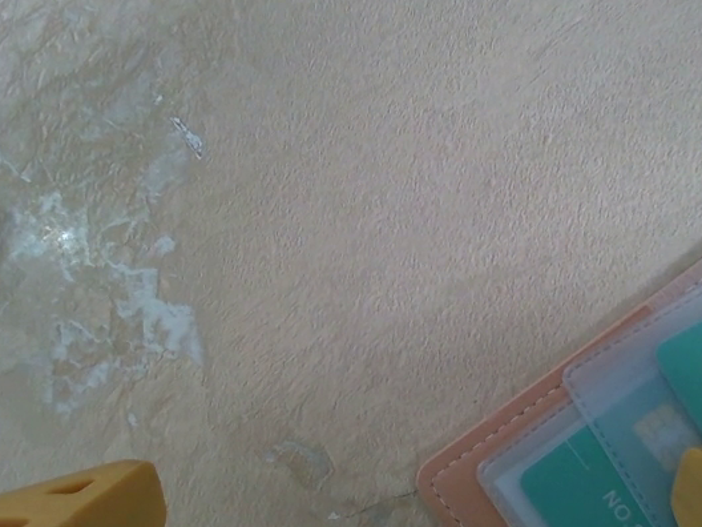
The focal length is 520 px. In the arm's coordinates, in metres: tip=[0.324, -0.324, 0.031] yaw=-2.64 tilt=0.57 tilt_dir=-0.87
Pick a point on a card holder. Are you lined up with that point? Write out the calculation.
Card holder: at (450, 486)
Going straight down, the gripper lands at: (420, 460)
Offset right in the image ≈ 0.006 m
Offset up in the image ≈ -0.004 m
Image right, in the arm's axes = (cos(yaw), sin(yaw)) = (cos(-2.64), sin(-2.64)) = (-0.877, -0.481)
Image up, in the arm's axes = (-sin(yaw), cos(yaw)) = (0.481, -0.877)
Move = offset right × image right + offset up × image up = 0.006 × (-0.877, -0.481) + (-0.004) × (0.481, -0.877) = (-0.007, 0.001) m
Goal = tip + move = (0.324, -0.324) + (-0.007, 0.001) = (0.317, -0.323) m
Distance to move = √((-0.007)² + 0.001²) = 0.007 m
Lined up (within 0.02 m)? 0.007 < 0.02, so yes
